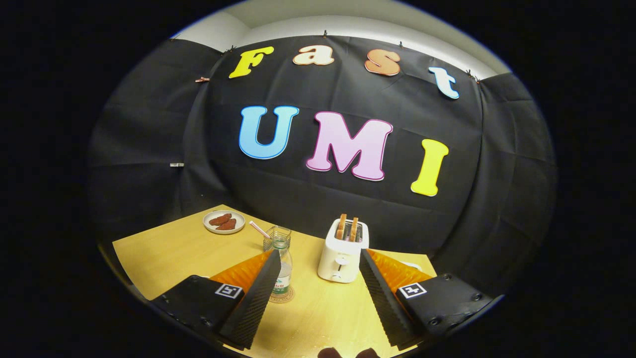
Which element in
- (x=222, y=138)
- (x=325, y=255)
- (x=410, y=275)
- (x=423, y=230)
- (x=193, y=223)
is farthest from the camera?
(x=222, y=138)

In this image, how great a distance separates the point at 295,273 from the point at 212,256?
0.952ft

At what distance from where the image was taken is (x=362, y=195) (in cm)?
68.6

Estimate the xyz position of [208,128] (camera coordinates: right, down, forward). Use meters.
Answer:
(-0.733, -0.421, 0.800)

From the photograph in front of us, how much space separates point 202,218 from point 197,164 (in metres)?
0.487

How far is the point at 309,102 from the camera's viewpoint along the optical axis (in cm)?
66.0

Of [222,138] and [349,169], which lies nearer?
[349,169]

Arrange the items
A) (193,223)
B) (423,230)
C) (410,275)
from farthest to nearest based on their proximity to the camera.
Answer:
(423,230)
(193,223)
(410,275)

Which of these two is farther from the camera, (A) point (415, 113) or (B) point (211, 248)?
(A) point (415, 113)

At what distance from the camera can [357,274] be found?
0.390 m

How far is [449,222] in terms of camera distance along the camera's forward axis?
634mm

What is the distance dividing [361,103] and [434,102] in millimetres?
373

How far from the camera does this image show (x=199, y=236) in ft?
1.580

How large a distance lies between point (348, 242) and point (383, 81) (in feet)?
2.587

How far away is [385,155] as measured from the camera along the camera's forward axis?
0.640 m

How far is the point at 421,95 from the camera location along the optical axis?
0.551m

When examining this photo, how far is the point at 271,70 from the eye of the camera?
659mm

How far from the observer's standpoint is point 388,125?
612mm

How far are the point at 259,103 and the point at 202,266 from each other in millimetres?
855

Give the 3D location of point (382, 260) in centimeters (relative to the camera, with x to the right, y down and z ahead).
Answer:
(4.8, 6.9, 11.0)

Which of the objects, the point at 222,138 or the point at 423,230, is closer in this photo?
the point at 423,230

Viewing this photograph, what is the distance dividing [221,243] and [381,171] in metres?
0.720

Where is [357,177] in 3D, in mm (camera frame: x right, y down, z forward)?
(151, -40, 676)
